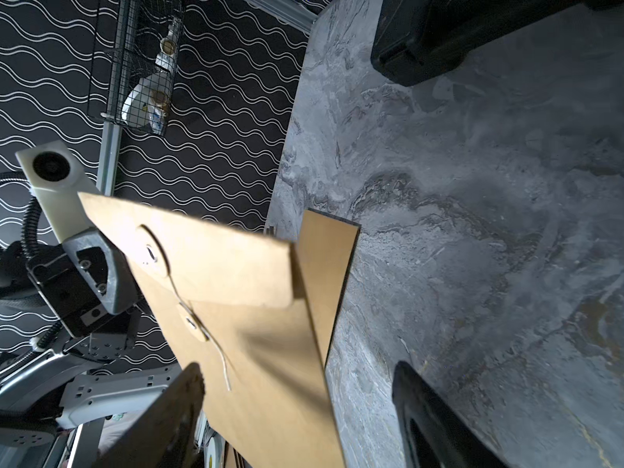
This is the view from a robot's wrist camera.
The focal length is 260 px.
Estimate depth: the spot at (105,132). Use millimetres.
~551 millimetres
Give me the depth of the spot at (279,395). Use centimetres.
~10.9 centimetres
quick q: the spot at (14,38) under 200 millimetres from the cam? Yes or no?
no
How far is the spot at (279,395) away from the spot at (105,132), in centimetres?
~68.2 centimetres
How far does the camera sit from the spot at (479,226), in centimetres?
~22.7 centimetres
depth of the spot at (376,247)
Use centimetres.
~33.0 centimetres
